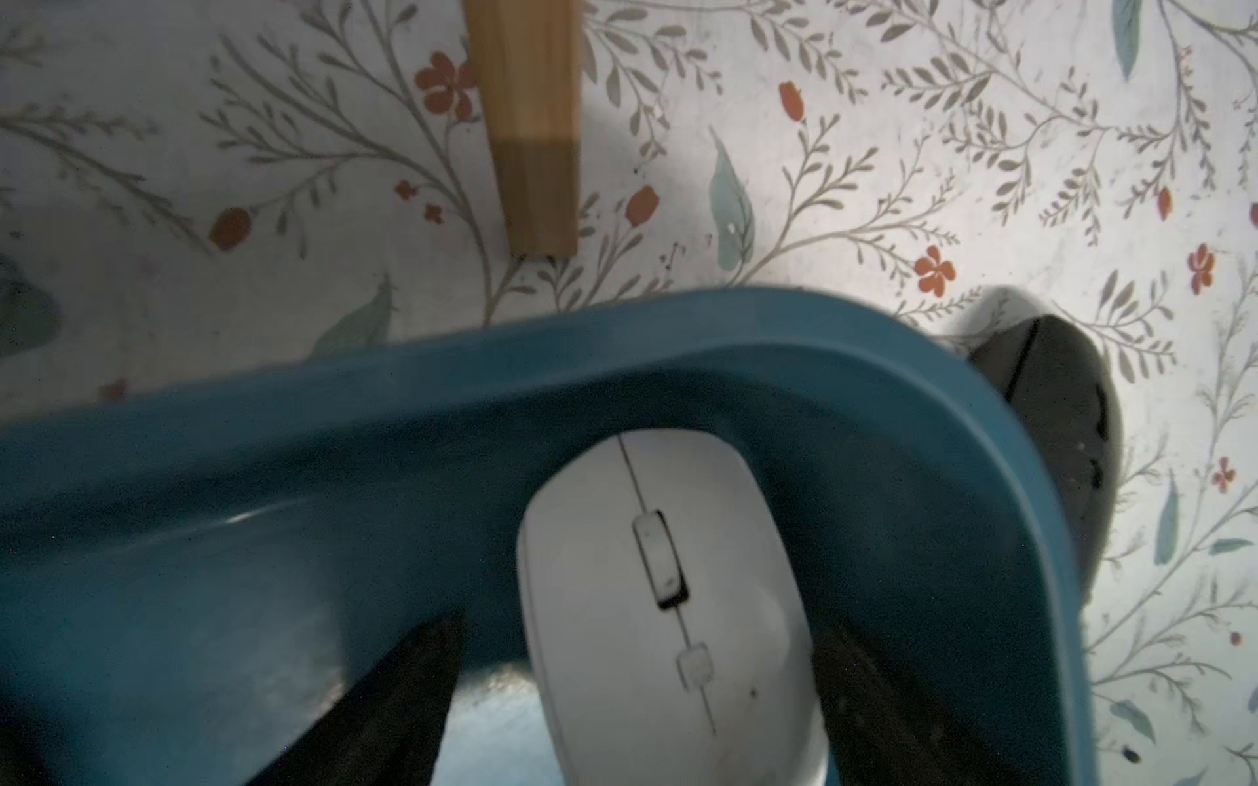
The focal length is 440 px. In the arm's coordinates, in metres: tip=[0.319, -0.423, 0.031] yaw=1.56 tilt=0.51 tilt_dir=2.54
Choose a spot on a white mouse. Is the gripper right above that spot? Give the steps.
White mouse: pixel (666, 626)
Going straight down, the gripper lands at: (628, 642)
Error right in the image ≈ 0.004 m
Error up in the image ≈ 0.009 m
Image right, in the arm's axes = (cos(yaw), sin(yaw)) = (cos(1.56), sin(1.56)) = (0.011, 1.000)
Image up, in the arm's axes = (-sin(yaw), cos(yaw)) = (-1.000, 0.011)
Move = error right × image right + error up × image up = 0.004 × (0.011, 1.000) + 0.009 × (-1.000, 0.011) = (-0.009, 0.004) m
Goal = tip + move = (0.319, -0.423) + (-0.009, 0.004) = (0.310, -0.419) m
Distance to move = √((-0.009)² + 0.004²) = 0.010 m
Lined up (within 0.02 m)? 0.010 < 0.02, so yes
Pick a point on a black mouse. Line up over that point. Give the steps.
Black mouse: pixel (1042, 361)
Going straight down, the gripper lands at: (628, 642)
Error right in the image ≈ 0.116 m
Error up in the image ≈ 0.056 m
Image right, in the arm's axes = (cos(yaw), sin(yaw)) = (cos(1.56), sin(1.56)) = (0.011, 1.000)
Image up, in the arm's axes = (-sin(yaw), cos(yaw)) = (-1.000, 0.011)
Move = error right × image right + error up × image up = 0.116 × (0.011, 1.000) + 0.056 × (-1.000, 0.011) = (-0.055, 0.117) m
Goal = tip + move = (0.319, -0.423) + (-0.055, 0.117) = (0.264, -0.306) m
Distance to move = √((-0.055)² + 0.117²) = 0.129 m
Lined up before the move (within 0.02 m)? 0.129 ≥ 0.02, so no
